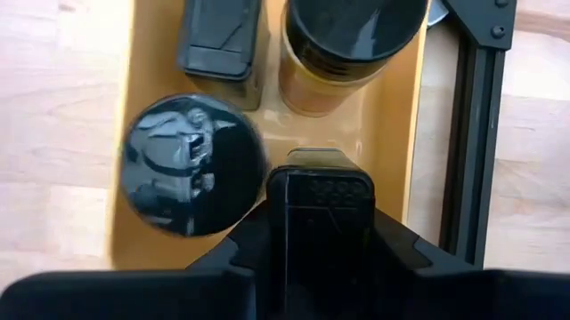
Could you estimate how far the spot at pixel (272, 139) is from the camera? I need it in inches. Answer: 7.6
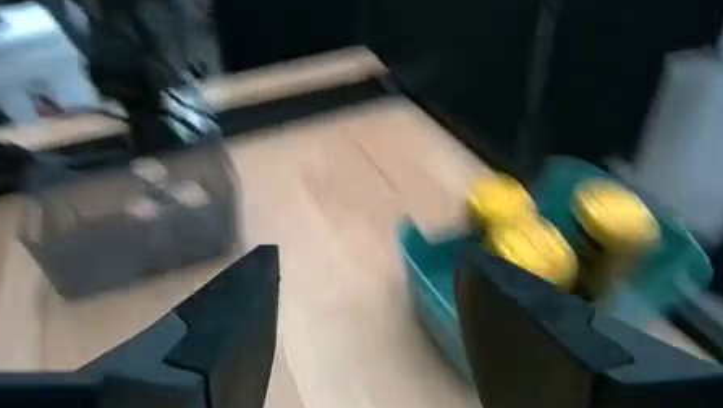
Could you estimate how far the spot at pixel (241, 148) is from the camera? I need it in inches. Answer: 26.4
